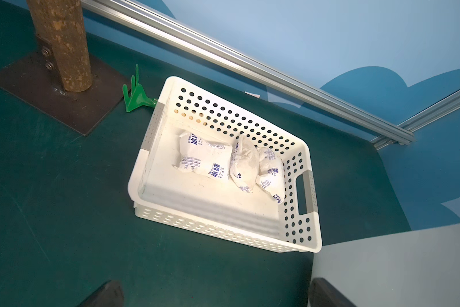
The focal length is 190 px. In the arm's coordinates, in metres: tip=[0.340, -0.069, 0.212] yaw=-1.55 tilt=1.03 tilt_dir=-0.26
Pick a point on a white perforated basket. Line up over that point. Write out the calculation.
White perforated basket: pixel (193, 202)
Where the gripper would land: (154, 280)
Offset right in the image ≈ 0.046 m
Offset up in the image ≈ 0.106 m
Image right, in the arm's axes = (cos(yaw), sin(yaw)) = (cos(-1.55), sin(-1.55)) = (0.021, -1.000)
Image up, in the arm's axes = (-sin(yaw), cos(yaw)) = (1.000, 0.021)
Move = offset right × image right + offset up × image up = 0.046 × (0.021, -1.000) + 0.106 × (1.000, 0.021) = (0.107, -0.044) m
Goal = tip + move = (0.340, -0.069) + (0.107, -0.044) = (0.447, -0.113) m
Distance to move = √(0.107² + (-0.044)²) = 0.116 m
Lined up to begin with (within 0.02 m)? 0.116 ≥ 0.02, so no
